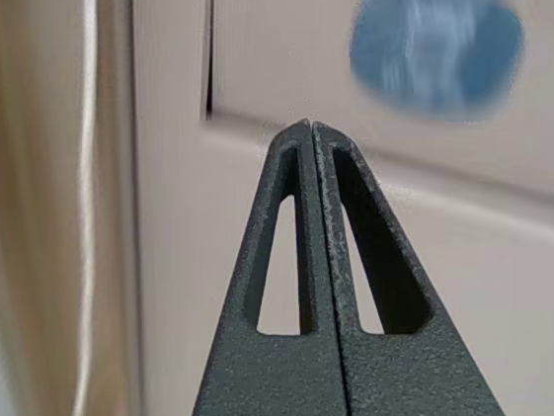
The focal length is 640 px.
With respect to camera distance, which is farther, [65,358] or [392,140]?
[65,358]

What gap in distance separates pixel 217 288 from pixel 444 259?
0.653ft

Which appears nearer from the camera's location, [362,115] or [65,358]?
[362,115]

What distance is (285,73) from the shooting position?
0.41m

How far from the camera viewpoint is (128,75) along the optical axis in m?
0.43

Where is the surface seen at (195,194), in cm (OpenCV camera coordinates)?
(-6.6, -1.1, 49.6)

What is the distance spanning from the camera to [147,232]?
0.54 m

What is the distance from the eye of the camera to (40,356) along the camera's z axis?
1.957 feet

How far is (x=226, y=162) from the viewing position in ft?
1.53

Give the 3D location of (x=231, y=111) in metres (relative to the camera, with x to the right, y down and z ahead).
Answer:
(-0.034, -0.069, 0.450)

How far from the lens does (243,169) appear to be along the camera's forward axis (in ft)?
1.53

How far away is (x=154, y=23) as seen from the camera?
1.305ft

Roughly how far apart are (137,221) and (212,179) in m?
0.10

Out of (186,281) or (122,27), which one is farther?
(186,281)

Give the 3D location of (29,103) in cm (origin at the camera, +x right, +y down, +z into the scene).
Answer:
(-16.2, -6.8, 40.5)

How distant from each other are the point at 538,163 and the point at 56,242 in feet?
1.16

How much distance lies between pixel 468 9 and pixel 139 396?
0.55m

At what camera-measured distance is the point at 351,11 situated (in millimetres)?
368

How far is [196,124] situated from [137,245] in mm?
157

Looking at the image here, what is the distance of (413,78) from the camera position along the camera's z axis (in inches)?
15.30

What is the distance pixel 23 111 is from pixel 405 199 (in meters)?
0.27
